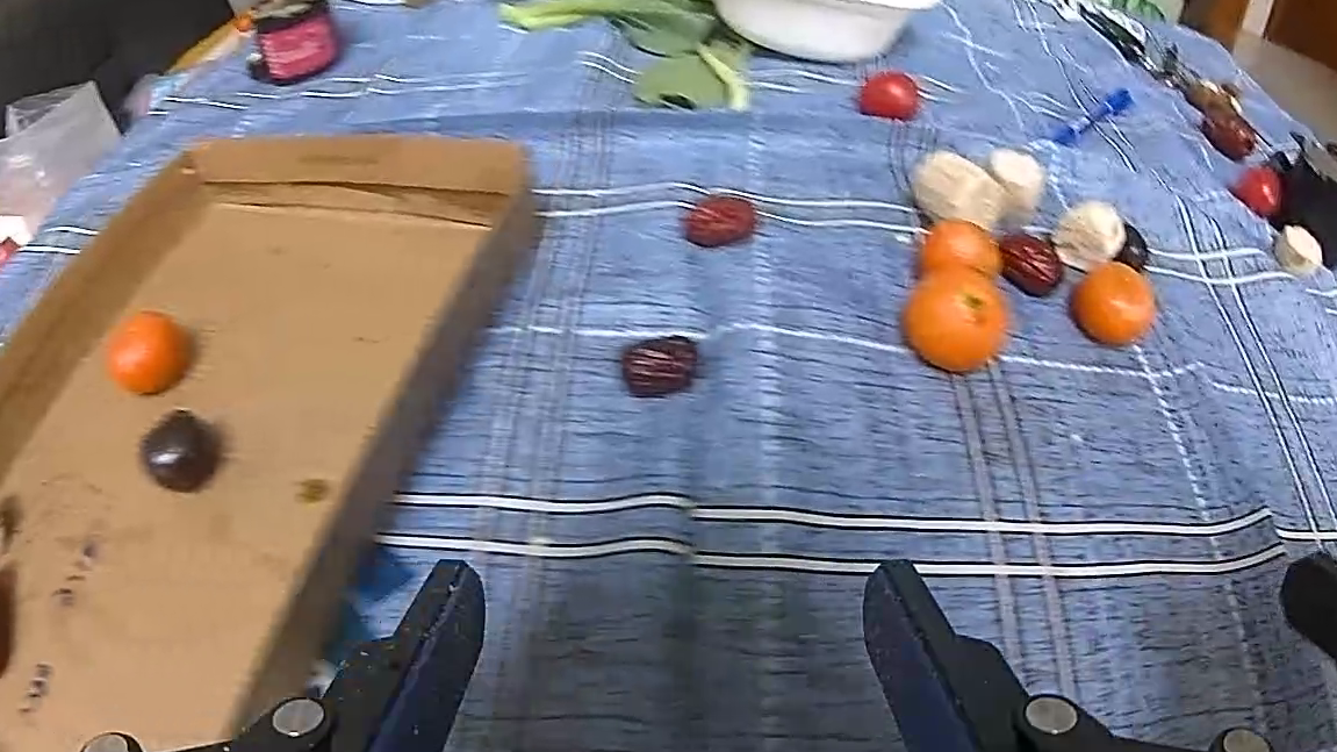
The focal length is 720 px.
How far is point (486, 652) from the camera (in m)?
0.18
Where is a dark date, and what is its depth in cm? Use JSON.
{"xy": [659, 366], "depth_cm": 22.4}
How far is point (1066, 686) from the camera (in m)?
0.16
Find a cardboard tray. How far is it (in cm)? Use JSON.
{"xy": [401, 414], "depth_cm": 19.2}
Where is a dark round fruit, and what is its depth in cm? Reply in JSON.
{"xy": [181, 451], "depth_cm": 19.1}
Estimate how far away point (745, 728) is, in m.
0.16
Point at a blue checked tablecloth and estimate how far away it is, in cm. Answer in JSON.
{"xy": [795, 460], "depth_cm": 21.4}
